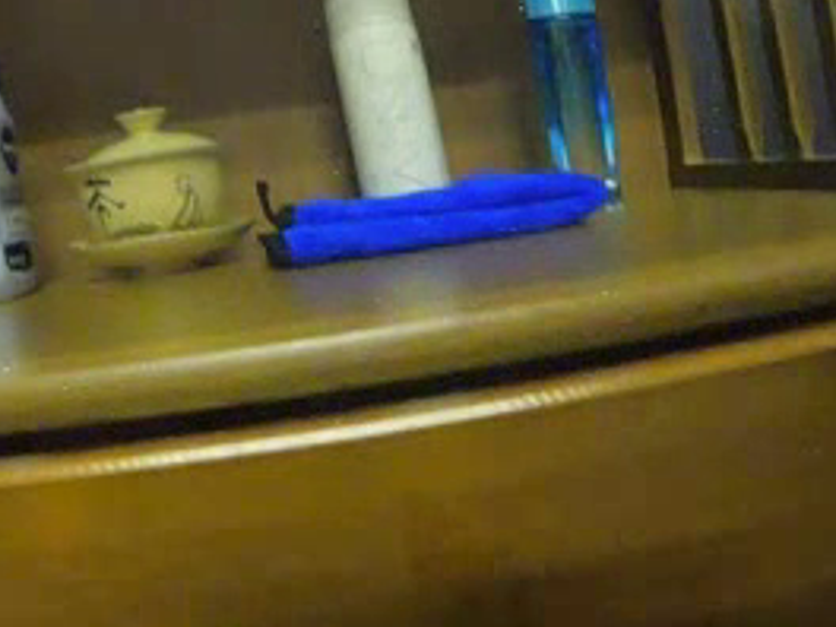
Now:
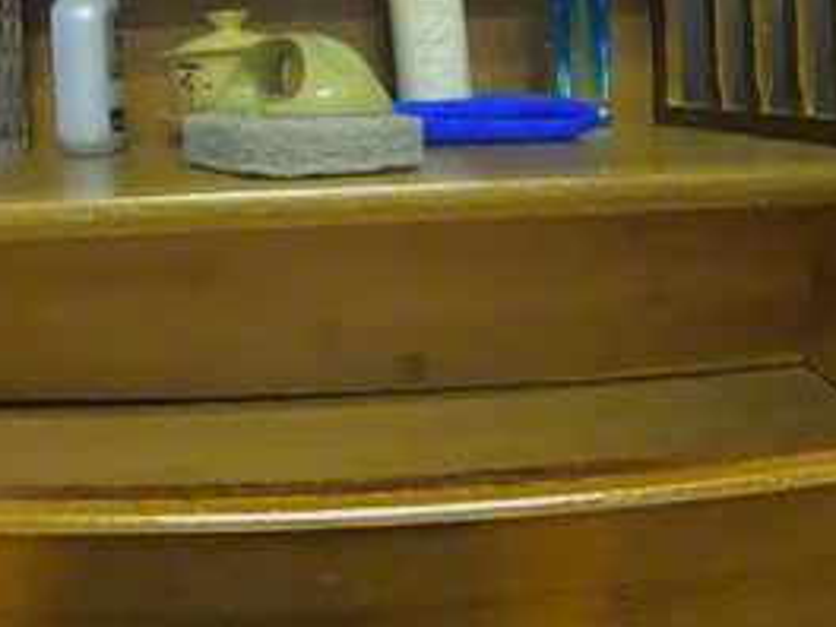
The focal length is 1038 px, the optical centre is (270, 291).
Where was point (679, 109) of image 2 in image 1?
[699, 168]
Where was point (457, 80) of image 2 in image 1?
[429, 165]
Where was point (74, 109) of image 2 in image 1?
out of view
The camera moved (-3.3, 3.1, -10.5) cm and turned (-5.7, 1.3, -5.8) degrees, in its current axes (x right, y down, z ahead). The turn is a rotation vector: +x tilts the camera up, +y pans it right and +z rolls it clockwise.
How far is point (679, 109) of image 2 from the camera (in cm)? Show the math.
Same point in image 1: (699, 168)
Lens distortion: too large to triangulate
Depth by eye ≈ 61.0 cm
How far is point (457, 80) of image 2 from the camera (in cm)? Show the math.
Same point in image 1: (429, 165)
Lens distortion: too large to triangulate
Depth by eye ≈ 56.5 cm
